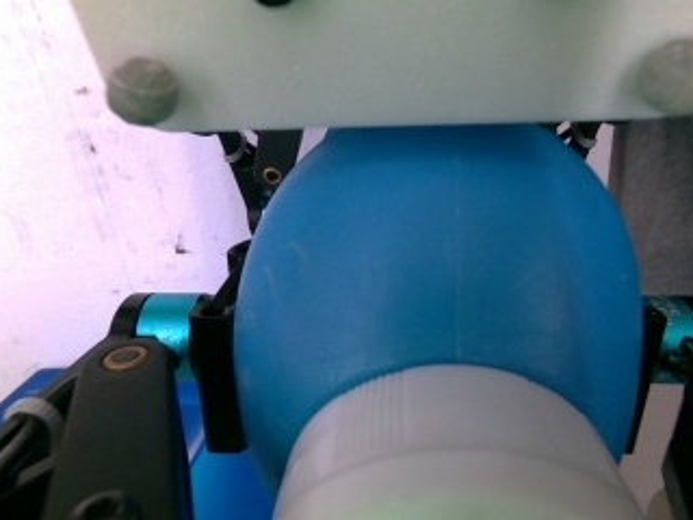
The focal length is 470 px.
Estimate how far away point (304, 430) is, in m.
0.063
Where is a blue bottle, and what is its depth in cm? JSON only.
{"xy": [447, 269], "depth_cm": 6.5}
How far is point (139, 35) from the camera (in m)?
0.062
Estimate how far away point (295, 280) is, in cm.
6.9
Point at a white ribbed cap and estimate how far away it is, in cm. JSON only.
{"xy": [447, 449], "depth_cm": 5.0}
